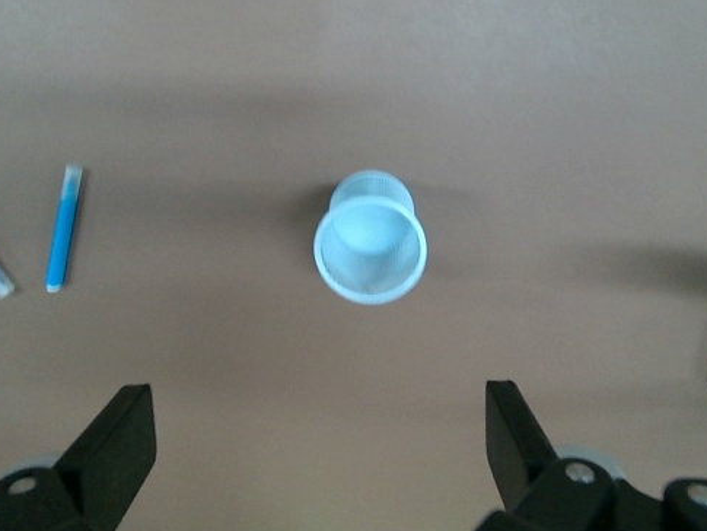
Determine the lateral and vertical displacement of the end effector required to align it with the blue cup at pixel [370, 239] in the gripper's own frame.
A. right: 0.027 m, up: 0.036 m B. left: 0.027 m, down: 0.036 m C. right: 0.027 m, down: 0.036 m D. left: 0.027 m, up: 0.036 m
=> C
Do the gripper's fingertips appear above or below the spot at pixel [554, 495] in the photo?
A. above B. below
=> A
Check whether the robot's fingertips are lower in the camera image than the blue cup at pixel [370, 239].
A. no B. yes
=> B
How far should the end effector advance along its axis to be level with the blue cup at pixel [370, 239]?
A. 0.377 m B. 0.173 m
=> A
